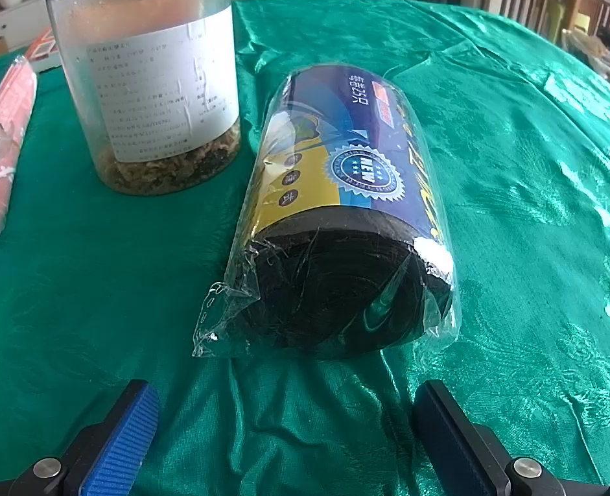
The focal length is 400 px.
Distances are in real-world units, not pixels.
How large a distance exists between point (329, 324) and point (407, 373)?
3.6 centimetres

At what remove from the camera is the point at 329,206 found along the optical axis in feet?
0.308

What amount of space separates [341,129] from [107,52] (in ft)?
0.314

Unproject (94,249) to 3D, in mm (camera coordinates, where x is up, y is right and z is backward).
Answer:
(0, -91, -158)

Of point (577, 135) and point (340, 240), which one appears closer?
point (340, 240)

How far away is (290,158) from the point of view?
112mm

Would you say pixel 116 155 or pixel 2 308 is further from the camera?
pixel 116 155

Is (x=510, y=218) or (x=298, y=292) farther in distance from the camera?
(x=510, y=218)

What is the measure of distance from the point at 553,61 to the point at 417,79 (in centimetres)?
26.1

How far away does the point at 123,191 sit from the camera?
0.183 m

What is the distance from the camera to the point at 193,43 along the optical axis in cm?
14.2

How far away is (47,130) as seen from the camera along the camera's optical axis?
23.8 cm

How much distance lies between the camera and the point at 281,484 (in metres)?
0.098

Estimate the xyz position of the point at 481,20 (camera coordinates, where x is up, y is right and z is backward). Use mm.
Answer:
(335, 259, -477)

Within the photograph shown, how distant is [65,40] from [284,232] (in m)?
0.131

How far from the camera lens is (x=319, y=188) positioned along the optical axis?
0.325 feet

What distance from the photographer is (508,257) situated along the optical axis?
16.1cm

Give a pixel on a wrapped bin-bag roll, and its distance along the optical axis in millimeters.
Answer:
[345,214], 92 millimeters
